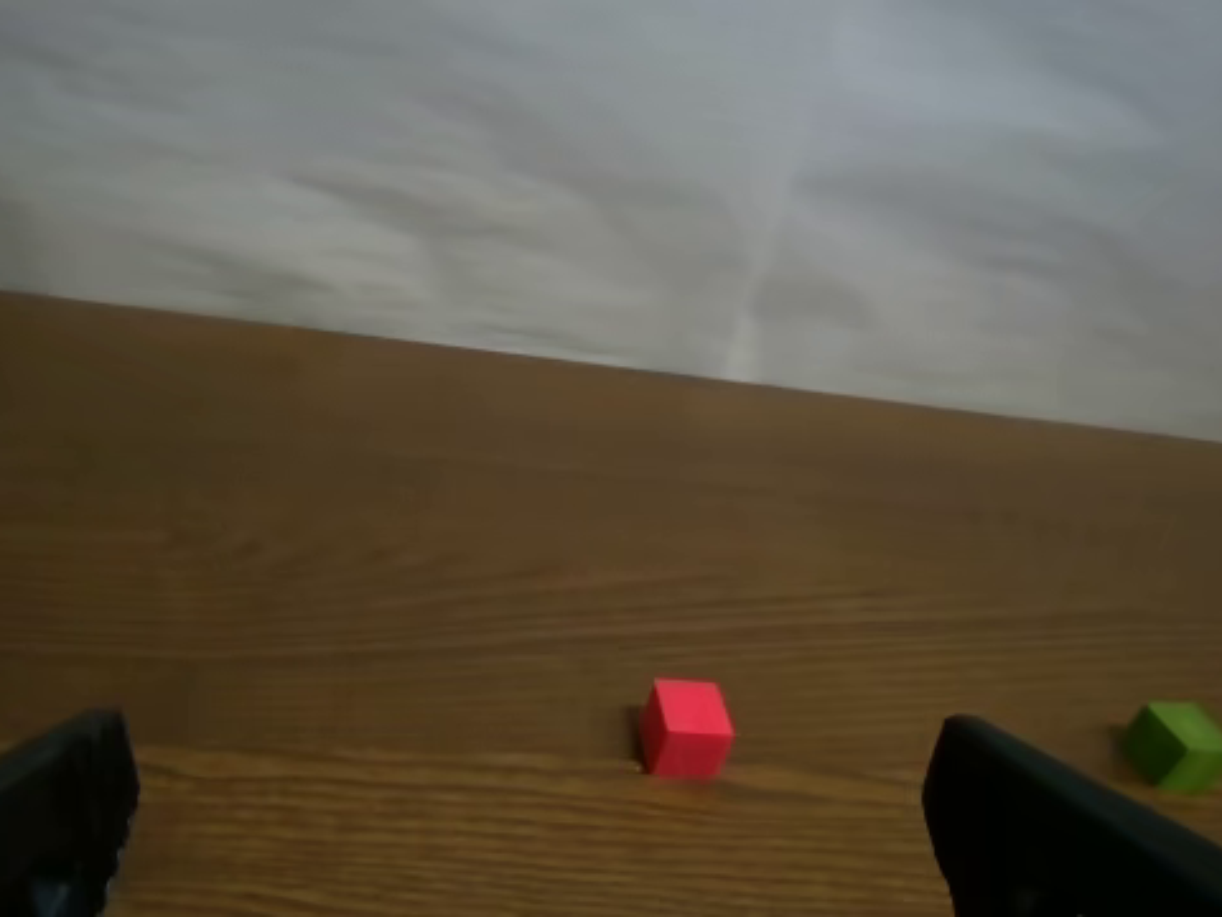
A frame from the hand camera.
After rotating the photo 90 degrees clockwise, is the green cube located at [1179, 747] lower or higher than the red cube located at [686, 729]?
lower
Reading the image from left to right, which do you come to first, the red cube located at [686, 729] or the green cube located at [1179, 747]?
the red cube
